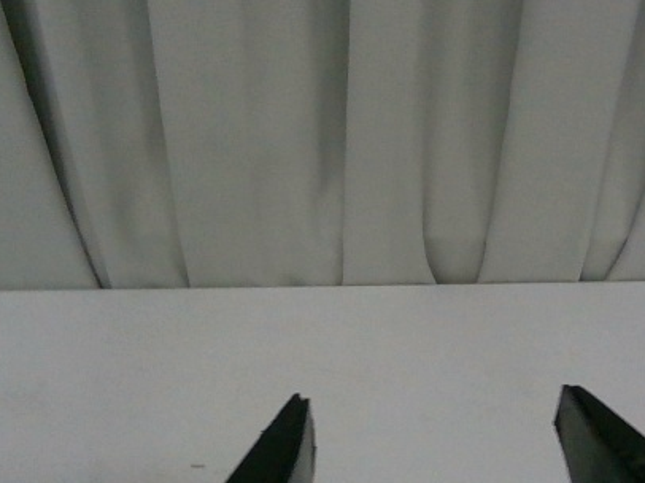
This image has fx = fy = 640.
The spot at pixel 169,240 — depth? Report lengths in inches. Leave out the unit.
22.6

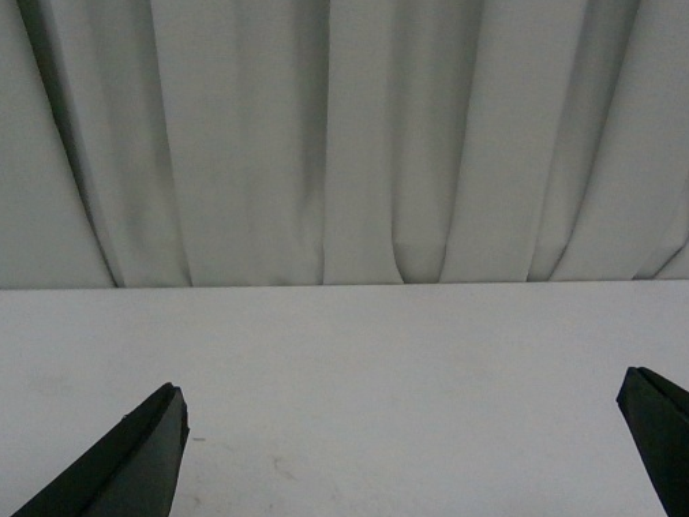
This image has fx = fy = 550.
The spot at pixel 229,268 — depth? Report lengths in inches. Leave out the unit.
22.8

